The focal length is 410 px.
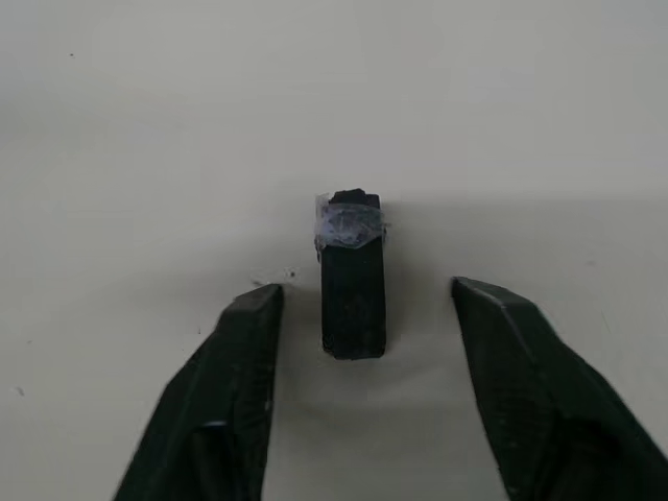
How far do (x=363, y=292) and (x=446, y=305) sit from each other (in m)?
0.025

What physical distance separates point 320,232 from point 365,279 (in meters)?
0.015

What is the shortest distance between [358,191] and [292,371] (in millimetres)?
46

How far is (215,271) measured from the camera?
10.8 cm

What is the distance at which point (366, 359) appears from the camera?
98 millimetres

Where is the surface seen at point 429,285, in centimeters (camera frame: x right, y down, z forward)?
(2.5, 0.9, 10.5)

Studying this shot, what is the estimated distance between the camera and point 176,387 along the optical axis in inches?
2.61

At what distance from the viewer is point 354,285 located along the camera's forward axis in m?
0.091

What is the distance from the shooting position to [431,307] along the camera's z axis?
4.06 inches

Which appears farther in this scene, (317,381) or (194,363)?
(317,381)

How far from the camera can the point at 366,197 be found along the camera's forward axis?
97mm

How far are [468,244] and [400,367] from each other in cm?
3.7

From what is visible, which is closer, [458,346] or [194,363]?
[194,363]

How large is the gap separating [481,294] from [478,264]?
0.068 feet

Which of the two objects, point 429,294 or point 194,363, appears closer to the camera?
point 194,363

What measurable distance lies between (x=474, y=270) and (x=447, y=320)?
0.015 m

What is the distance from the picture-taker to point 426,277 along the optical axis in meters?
0.105

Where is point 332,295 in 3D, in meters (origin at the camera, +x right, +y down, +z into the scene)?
(0.001, 0.010, 0.092)

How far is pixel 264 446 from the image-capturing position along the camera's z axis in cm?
7.6

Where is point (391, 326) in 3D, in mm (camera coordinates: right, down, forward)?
(15, 19, 102)

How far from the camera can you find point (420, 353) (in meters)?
0.100
